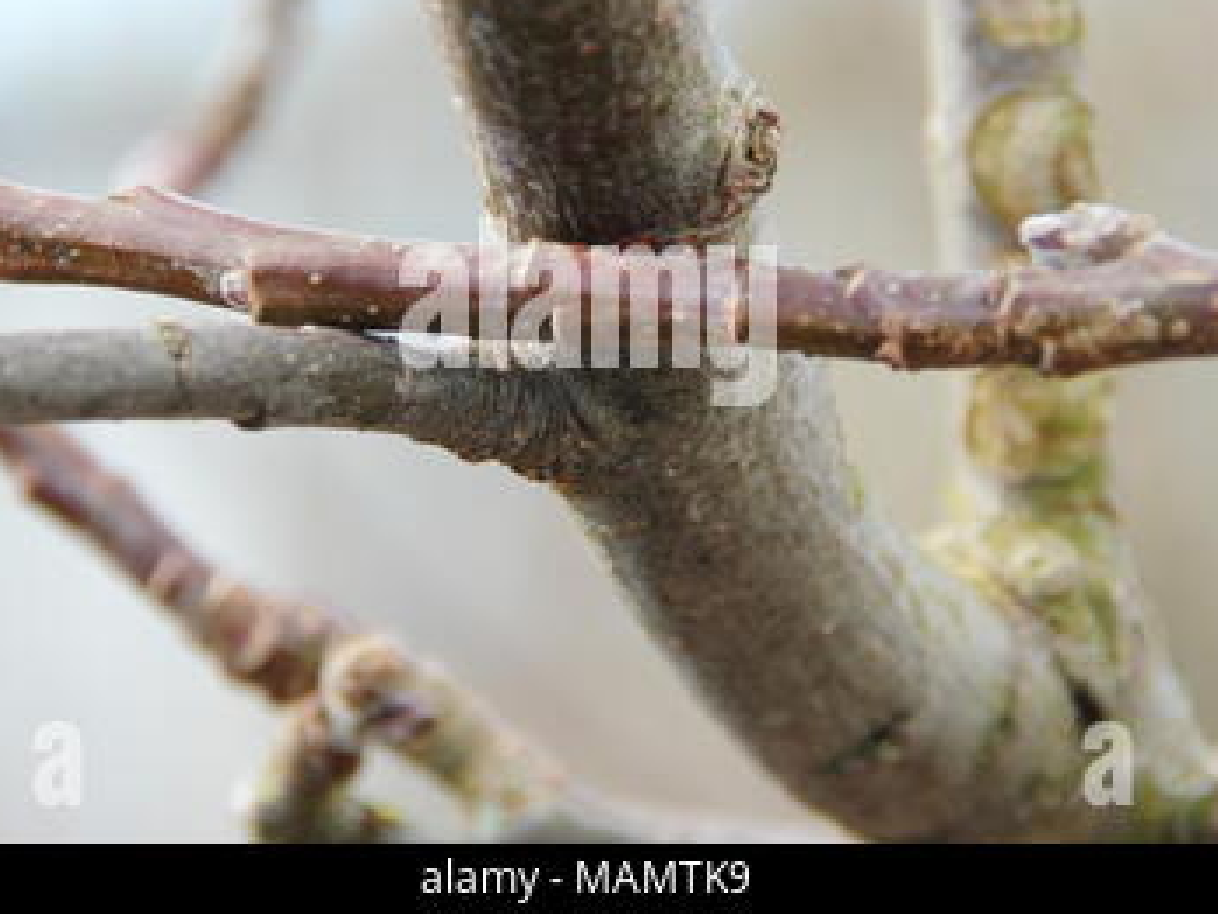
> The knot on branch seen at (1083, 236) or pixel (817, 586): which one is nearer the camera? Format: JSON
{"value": "knot on branch seen at (1083, 236)"}
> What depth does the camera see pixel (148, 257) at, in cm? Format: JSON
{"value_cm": 22.7}
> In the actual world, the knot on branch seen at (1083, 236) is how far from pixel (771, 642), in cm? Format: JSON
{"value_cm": 6.6}
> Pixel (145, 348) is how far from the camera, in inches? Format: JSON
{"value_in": 8.9}
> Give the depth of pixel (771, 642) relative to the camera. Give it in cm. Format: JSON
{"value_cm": 27.2}
